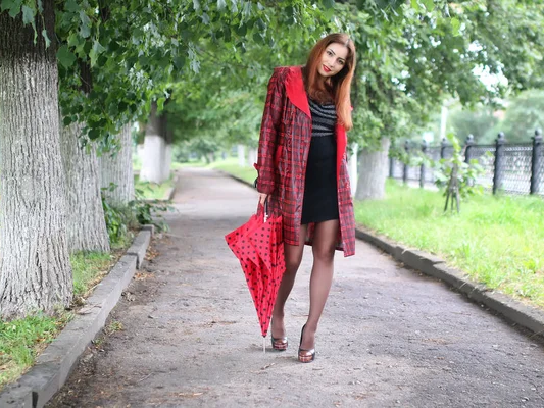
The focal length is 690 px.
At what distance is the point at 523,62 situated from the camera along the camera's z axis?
13283mm

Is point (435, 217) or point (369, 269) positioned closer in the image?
point (369, 269)

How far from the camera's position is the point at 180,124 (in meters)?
31.4

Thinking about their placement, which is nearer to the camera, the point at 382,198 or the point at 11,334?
the point at 11,334

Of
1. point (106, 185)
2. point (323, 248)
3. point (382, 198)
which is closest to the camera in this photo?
point (323, 248)

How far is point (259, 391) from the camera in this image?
12.3ft

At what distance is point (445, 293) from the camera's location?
6.67m

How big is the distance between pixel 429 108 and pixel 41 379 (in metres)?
13.0

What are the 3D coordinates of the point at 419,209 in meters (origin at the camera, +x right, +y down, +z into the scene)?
(2.64, 0.10, 12.36)

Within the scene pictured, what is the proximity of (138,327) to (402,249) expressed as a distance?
14.7ft

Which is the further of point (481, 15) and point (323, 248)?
point (481, 15)

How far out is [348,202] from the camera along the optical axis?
13.9ft

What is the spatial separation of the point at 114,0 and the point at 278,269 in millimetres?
2721

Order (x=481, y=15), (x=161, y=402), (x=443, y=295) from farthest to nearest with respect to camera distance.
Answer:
(x=481, y=15)
(x=443, y=295)
(x=161, y=402)

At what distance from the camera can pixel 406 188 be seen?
21.1 m

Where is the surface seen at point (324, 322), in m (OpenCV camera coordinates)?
(0.40, 0.92, 5.37)

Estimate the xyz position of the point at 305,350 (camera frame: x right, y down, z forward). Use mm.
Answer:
(207, 899, 4247)

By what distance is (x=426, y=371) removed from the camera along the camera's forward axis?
4.16 meters

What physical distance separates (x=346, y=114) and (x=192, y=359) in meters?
1.81

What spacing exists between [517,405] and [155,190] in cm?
1724

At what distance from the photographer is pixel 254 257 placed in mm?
4156

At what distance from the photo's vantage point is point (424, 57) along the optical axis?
526 inches

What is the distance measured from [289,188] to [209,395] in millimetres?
1270
